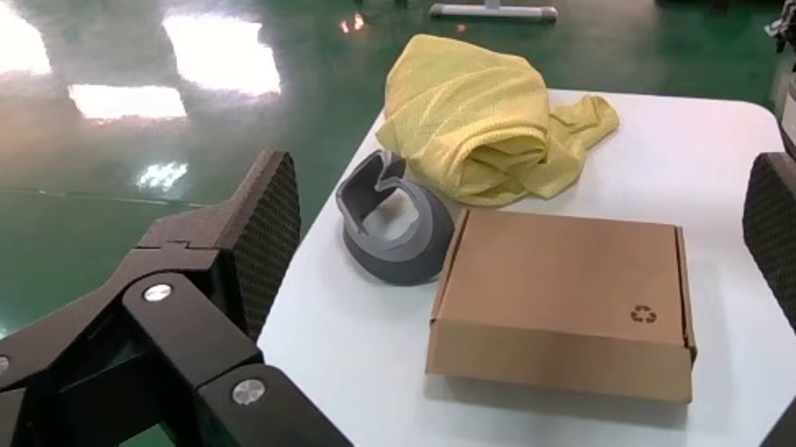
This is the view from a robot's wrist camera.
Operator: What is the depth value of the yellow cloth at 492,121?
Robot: 931 mm
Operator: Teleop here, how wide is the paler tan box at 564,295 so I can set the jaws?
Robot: 233 mm
